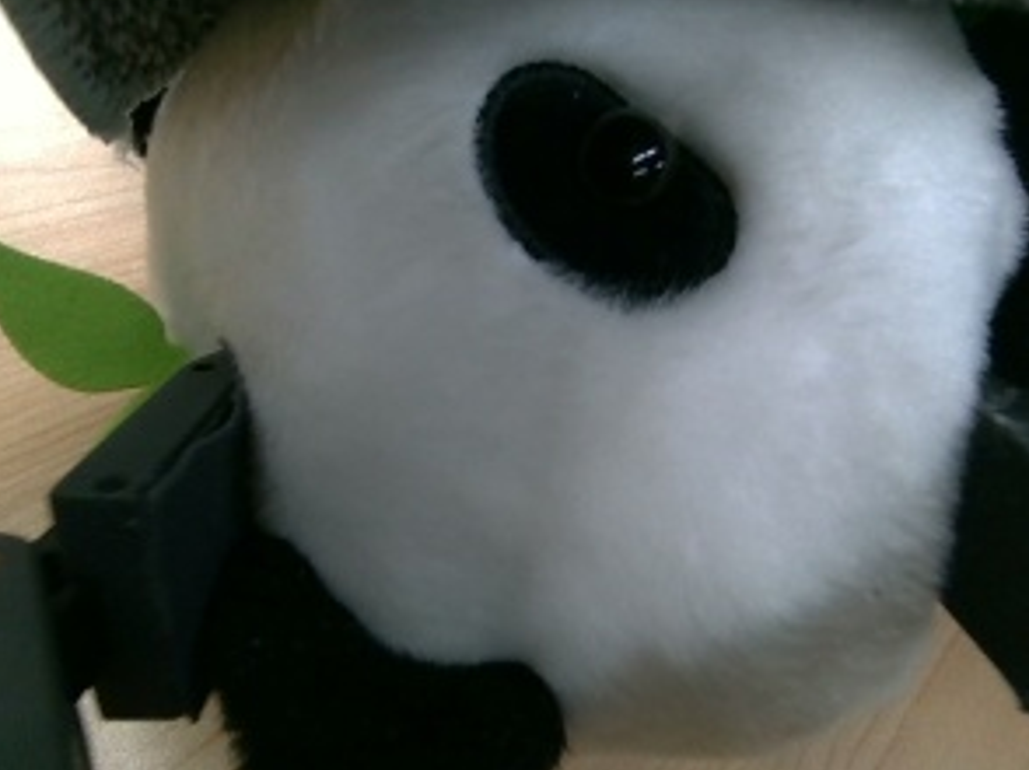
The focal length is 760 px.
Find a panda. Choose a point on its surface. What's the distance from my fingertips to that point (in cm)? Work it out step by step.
Where the fingertips would meet: pixel (561, 428), depth ≈ 11.4 cm
Panda: pixel (432, 148), depth ≈ 8.7 cm
Forward = object depth - fingertip depth = 8.7 - 11.4 = -2.7 cm
Right of the fingertips ≈ -1.7 cm
Down from the fingertips ≈ -3.4 cm
Total distance = √(forward² + right² + down²) = √((-2.7)² + (-1.7)² + (-3.4)²) = 4.7 cm
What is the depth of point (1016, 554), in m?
0.07
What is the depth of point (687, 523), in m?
0.07
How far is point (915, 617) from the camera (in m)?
0.07
